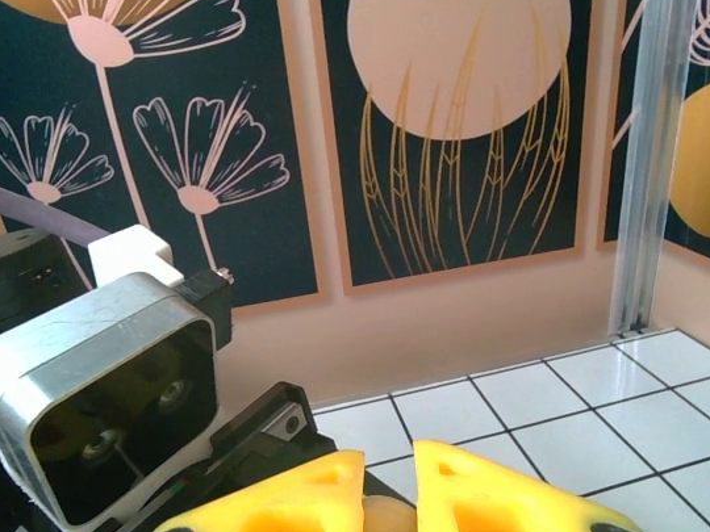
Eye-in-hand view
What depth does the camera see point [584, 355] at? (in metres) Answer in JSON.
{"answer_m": 0.644}
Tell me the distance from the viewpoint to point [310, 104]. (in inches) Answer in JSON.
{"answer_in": 22.1}
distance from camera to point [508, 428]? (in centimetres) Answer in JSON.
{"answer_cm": 53.6}
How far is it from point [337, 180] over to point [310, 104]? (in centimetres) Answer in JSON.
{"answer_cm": 8.7}
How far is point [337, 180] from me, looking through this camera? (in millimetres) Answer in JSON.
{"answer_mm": 595}
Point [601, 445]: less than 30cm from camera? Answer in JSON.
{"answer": false}
